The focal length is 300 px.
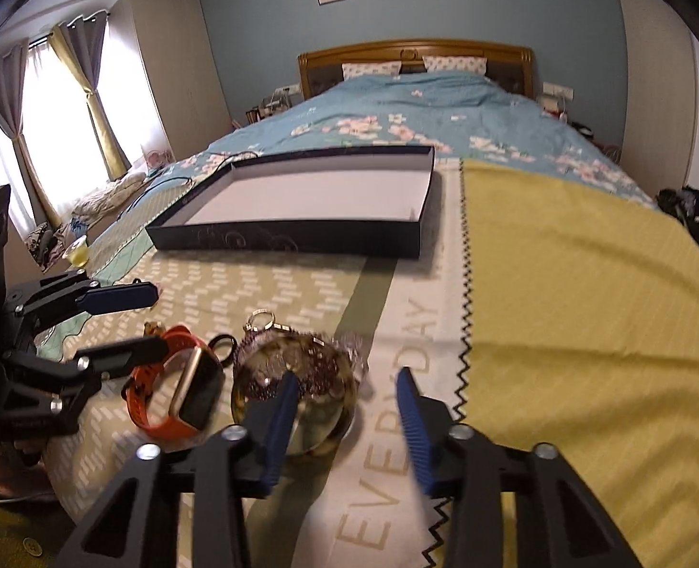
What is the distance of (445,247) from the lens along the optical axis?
21.4cm

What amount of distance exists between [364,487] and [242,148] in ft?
4.110

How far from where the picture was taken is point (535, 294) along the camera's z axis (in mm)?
164

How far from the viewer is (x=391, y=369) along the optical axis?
144 millimetres

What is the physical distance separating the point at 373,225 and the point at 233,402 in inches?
5.54

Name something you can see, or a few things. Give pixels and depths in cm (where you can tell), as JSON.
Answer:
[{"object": "yellow cloth", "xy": [583, 309], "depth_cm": 14.6}, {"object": "tortoiseshell bangle", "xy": [334, 428]}, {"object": "orange-strapped watch", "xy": [171, 396]}, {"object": "silver ring", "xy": [262, 319]}]

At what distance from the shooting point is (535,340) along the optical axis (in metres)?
0.138

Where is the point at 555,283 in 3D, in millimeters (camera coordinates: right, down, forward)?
(142, -3, 168)

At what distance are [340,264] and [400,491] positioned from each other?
6.20 inches

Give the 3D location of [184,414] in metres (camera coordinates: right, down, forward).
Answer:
(-0.082, 0.063, 0.119)

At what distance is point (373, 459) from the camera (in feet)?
0.360

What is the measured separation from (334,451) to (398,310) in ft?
0.296

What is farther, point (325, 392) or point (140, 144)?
point (140, 144)

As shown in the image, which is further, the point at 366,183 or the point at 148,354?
the point at 366,183

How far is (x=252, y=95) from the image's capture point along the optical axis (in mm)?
2315

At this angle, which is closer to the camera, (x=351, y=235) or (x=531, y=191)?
(x=351, y=235)

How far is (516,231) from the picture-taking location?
21.7cm

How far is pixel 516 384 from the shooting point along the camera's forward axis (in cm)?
12.2
